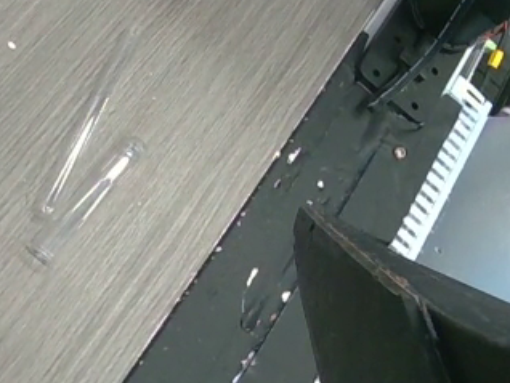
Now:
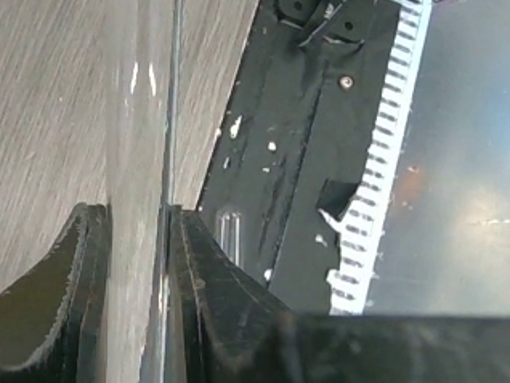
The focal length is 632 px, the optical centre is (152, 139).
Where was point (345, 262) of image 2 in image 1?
hidden
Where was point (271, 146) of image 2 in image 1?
[320, 184]
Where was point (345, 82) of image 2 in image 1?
[399, 152]
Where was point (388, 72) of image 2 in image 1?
[437, 160]
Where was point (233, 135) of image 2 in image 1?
[289, 161]
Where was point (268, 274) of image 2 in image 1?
[286, 297]
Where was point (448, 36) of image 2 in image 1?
[495, 149]
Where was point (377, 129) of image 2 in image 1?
[415, 204]
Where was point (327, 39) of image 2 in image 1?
[393, 110]
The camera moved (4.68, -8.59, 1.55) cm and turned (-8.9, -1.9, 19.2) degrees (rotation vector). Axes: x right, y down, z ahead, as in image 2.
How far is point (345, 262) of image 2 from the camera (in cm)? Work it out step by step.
Match in image 1: hidden, so can't triangulate
Estimated depth ≈ 42.4 cm
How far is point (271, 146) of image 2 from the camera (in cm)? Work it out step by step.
Match in image 1: (320, 184)
Lens distortion: small
Corrected for the turn = (320, 184) rotated by (8.9, 1.9, -19.2) degrees = (333, 25)
Shift in y = 25 - 146 = -121 px
Pixels from centre = 25 - 139 = -114 px
Depth = (focal length · move down - pixels from centre · move ahead) / shift = (632 · (-8.59) - (-114) · 1.55) / (-121) = (-5428.88 - (-176.7)) / (-121) = -5252.18 / (-121) = 43.4 cm
